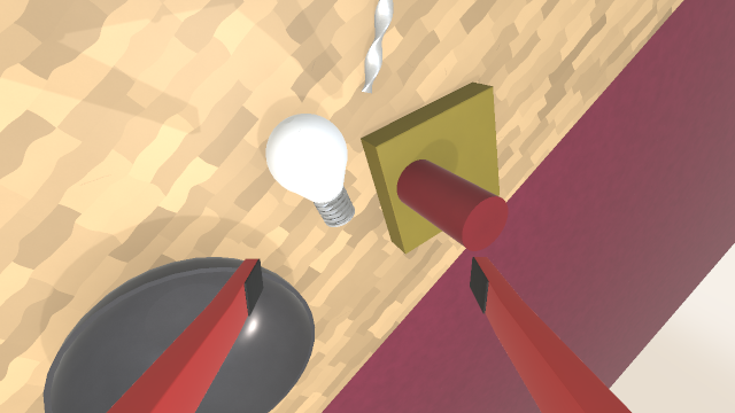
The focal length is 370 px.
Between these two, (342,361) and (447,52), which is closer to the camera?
(447,52)

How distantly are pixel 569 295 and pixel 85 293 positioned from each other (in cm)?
249.1

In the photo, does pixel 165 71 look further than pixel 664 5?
No

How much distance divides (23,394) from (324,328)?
222mm

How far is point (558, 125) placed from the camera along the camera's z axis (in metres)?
0.412

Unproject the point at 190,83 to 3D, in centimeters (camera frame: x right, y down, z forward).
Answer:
(-10.7, -7.4, 22.0)

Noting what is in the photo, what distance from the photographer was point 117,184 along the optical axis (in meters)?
0.224

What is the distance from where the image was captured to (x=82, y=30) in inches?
7.39

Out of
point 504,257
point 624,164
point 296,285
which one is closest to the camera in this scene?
point 296,285

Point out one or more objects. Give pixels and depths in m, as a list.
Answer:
- cylinder (453, 204): 0.247 m
- bowl (160, 319): 0.270 m
- box (438, 140): 0.300 m
- bulb (311, 164): 0.223 m

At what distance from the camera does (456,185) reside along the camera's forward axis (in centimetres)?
25.6

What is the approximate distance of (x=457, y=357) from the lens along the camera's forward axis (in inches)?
74.02

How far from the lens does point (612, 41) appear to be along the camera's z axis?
0.397 meters

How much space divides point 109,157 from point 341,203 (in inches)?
5.66

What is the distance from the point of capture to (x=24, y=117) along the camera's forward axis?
0.191 meters

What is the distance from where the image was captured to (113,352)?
25.4 cm

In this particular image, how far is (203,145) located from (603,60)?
0.418 metres

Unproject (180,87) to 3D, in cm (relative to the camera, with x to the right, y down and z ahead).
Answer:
(-11.1, -7.1, 21.9)
